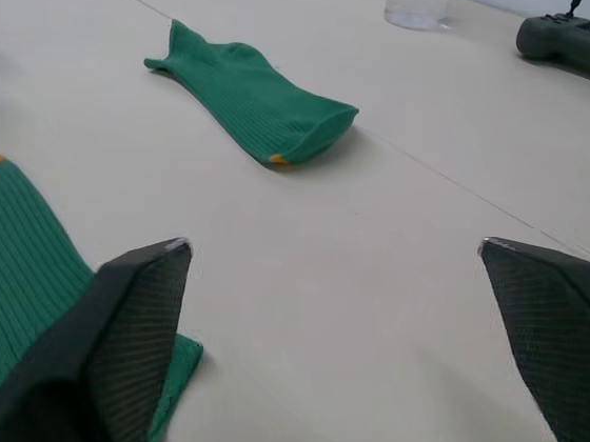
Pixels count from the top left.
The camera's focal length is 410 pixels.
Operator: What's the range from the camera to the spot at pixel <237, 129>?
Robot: ~259 millimetres
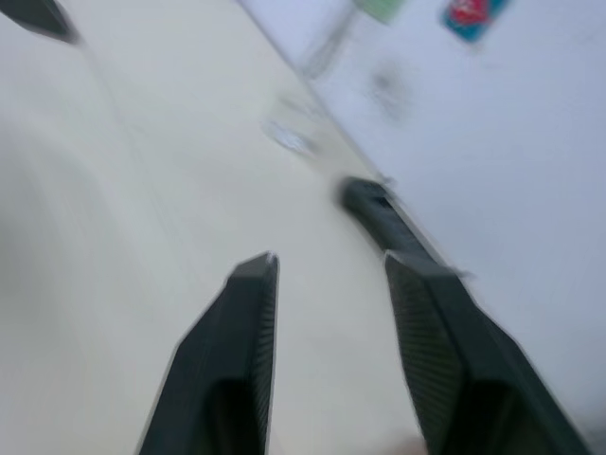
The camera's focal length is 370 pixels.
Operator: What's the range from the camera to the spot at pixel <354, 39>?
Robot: ~649 millimetres
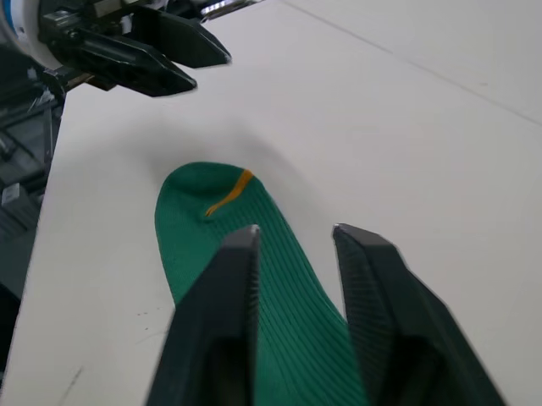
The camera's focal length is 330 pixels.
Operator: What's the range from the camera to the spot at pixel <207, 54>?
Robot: ~203 millimetres
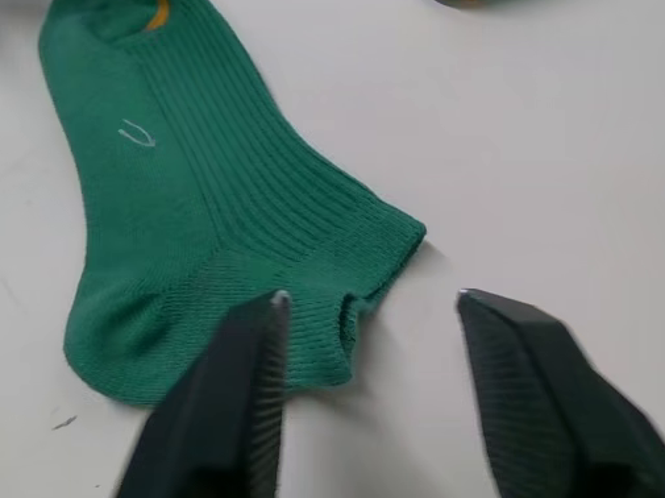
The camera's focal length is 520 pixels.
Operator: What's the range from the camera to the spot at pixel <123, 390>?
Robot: ~127 millimetres
